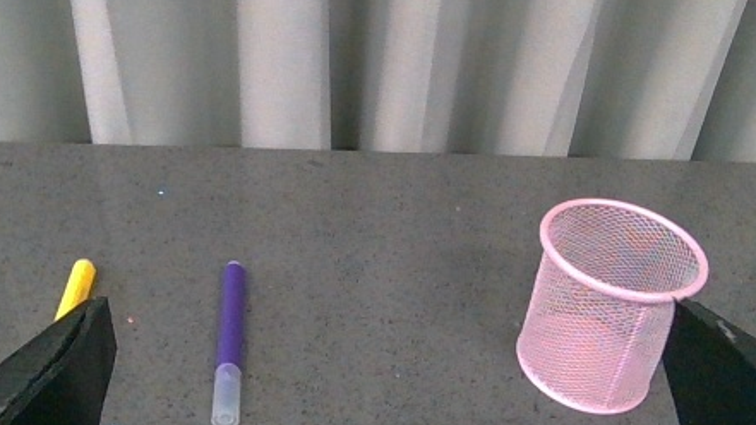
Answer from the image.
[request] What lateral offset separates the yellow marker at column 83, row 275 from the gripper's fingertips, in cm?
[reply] Looks like 17.3 centimeters left.
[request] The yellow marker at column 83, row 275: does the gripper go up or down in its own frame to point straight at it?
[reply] You'd move down.
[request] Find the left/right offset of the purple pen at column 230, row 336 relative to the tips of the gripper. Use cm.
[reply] Just about 6.5 centimeters left.
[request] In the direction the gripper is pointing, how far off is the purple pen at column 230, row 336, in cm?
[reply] 24.8 centimeters ahead.
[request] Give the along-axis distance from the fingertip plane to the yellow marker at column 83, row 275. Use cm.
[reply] About 30.3 centimeters, forward only.
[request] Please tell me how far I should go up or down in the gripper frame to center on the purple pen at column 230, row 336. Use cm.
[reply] Move the gripper 23.0 centimeters down.
